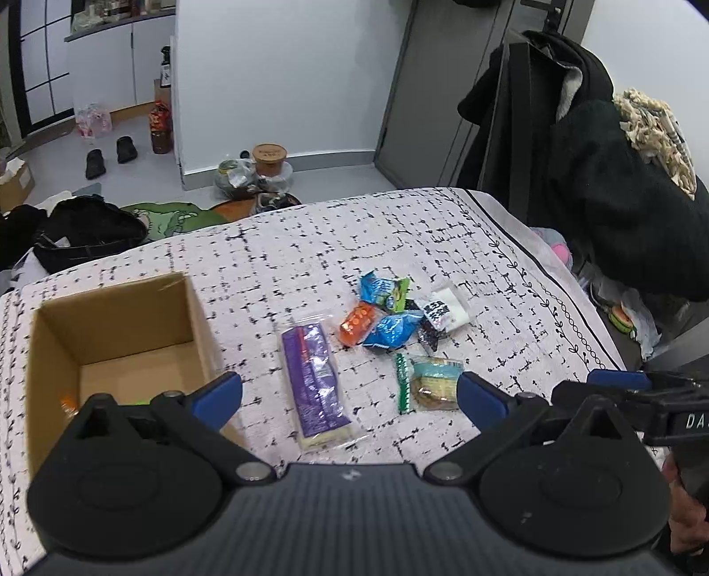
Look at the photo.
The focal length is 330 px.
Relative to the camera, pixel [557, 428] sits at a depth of 8 centimeters.
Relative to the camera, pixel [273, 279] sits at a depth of 37 centimeters.
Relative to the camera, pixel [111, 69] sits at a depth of 133 centimeters.
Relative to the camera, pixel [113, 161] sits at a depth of 129 centimeters.
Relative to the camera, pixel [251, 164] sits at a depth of 117 centimeters.
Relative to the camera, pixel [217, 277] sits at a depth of 37 centimeters.
